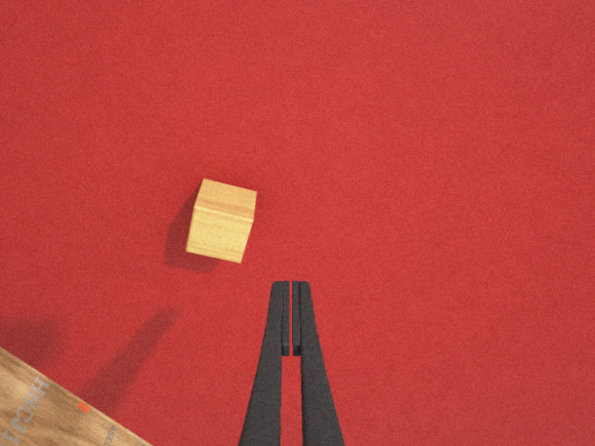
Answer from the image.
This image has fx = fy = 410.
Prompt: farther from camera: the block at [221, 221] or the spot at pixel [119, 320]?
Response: The spot at pixel [119, 320].

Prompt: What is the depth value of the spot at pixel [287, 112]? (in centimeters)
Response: ~19.8 centimeters.

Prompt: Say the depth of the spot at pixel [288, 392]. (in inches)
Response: ~13.0 inches.

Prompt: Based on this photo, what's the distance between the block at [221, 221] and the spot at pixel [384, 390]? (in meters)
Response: ~0.218 meters.

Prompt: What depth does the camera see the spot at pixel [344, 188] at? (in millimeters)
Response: ~223 millimeters.

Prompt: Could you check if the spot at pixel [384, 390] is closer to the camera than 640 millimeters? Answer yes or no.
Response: Yes.

